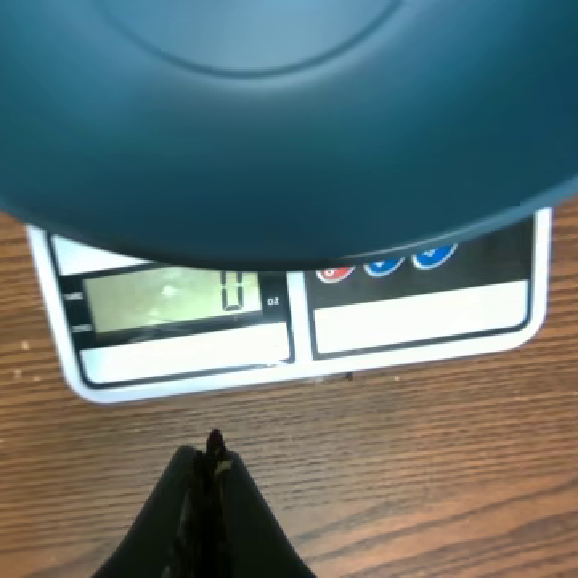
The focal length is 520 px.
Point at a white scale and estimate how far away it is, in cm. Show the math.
Position in the image: (167, 329)
Endpoints: (48, 315), (545, 298)
Apparent size = sqrt((545 - 48)**2 + (315 - 298)**2) = 497 px
True size ~ 15.3 cm
Depth = focal length * true size / apparent size = 520 * 15.3 / 497 = 16.0 cm
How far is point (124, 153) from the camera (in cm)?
10.5
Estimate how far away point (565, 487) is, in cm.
18.7
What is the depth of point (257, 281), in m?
0.157
